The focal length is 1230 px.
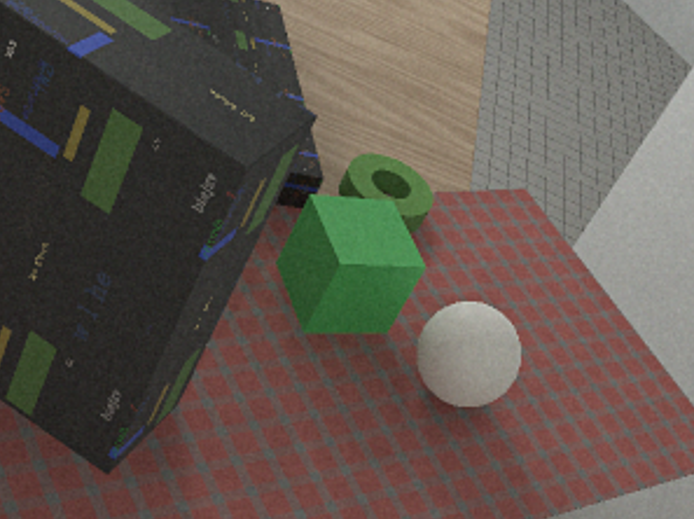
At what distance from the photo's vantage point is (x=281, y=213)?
0.87m

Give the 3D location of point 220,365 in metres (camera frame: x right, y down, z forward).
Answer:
(-0.073, 0.062, 0.744)

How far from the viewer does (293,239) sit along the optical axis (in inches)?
31.90

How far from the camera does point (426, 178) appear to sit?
97.6 cm

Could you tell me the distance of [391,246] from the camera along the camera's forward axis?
786mm

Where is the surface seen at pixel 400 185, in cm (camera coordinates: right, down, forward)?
(4.1, -5.6, 93.1)

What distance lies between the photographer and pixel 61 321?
2.038 feet

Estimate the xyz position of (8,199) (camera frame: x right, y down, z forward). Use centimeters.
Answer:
(-15.8, -2.9, 60.0)

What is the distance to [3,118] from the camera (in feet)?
1.89

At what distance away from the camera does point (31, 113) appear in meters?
0.57

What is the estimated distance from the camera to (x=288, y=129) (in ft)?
1.85

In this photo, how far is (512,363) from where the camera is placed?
0.76 metres

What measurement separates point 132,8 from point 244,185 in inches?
4.38
